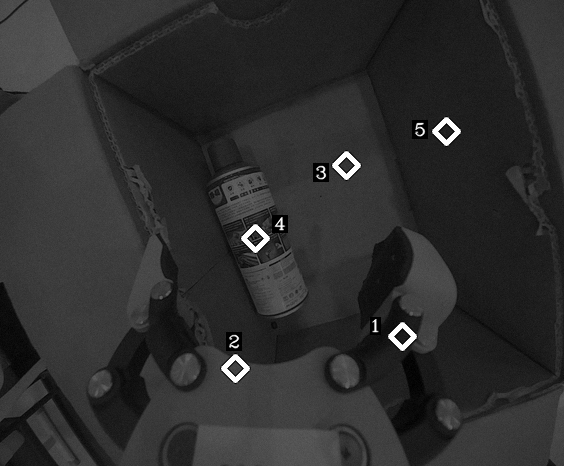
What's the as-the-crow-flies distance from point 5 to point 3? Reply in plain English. A straight line from point 5 to point 3 would be 10.5cm long.
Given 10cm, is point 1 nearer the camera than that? yes
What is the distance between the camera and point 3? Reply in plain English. From the look of it, point 3 is 25.0cm from the camera.
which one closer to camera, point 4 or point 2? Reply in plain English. Of point 2 and point 4, the one nearer the lens is point 2.
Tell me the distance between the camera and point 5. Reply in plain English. Point 5 appears at a camera distance of 15.7cm.
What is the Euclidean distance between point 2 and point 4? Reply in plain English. distance from point 2 to point 4 is roughly 14.9cm
